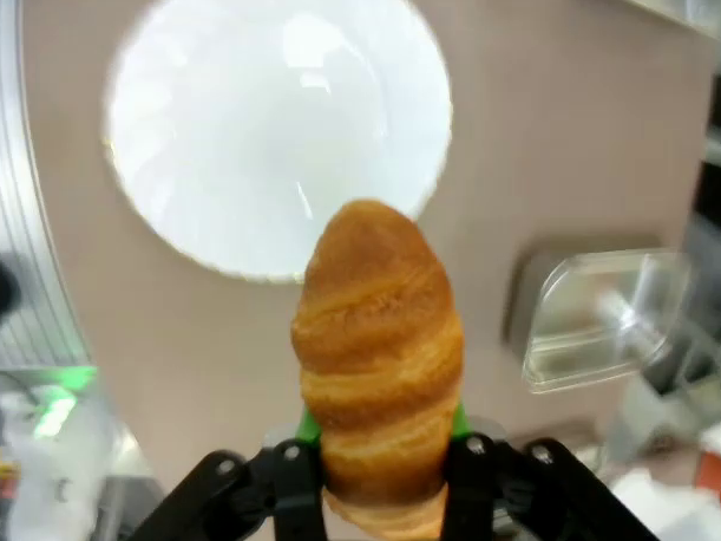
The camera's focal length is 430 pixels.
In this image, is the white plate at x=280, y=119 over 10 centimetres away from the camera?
Yep
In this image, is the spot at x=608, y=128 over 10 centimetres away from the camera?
Yep
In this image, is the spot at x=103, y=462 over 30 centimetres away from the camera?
Yep
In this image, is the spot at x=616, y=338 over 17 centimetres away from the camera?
Yep
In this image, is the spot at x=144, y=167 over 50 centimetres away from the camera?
Nope
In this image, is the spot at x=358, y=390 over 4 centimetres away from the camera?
Yep
